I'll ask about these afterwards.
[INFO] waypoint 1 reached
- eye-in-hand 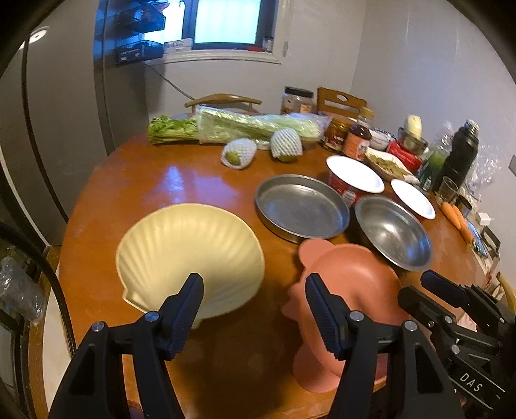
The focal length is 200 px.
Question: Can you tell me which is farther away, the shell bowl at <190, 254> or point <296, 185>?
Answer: point <296, 185>

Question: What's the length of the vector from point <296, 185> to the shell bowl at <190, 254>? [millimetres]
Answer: 206 mm

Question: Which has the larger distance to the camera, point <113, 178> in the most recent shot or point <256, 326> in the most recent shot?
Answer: point <113, 178> in the most recent shot

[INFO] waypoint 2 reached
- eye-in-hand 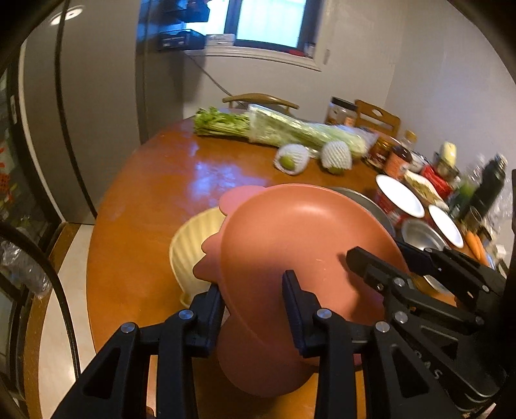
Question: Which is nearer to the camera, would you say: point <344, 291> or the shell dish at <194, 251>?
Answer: point <344, 291>

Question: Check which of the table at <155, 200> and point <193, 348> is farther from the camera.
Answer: the table at <155, 200>

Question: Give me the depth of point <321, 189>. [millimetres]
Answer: 170 mm

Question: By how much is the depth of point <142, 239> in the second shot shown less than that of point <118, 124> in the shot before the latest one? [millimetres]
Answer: 486 mm

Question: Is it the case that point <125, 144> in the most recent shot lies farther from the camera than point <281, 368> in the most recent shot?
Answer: yes

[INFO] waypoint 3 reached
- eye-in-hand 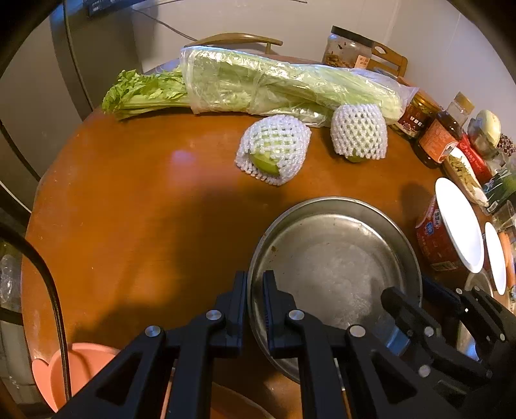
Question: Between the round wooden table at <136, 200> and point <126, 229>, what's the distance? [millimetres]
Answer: 29 mm

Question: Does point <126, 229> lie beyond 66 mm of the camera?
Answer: yes

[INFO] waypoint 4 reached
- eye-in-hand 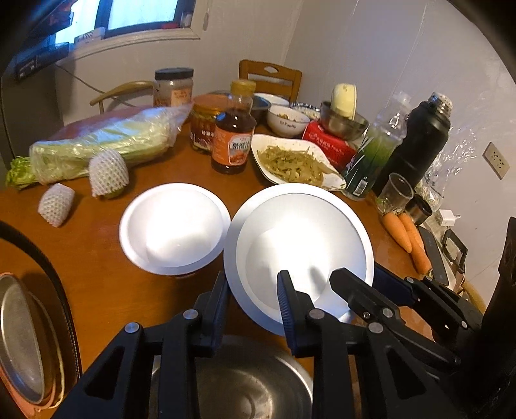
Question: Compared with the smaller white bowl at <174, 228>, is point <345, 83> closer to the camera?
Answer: no

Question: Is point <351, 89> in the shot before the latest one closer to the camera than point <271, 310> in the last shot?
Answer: no

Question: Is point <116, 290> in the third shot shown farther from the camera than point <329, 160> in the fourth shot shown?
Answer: no

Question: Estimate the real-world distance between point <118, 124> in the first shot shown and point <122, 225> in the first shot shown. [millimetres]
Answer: 827 mm

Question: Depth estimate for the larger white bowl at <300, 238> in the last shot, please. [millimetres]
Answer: 163 mm

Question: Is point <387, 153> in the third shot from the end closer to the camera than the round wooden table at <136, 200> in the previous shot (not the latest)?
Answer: no

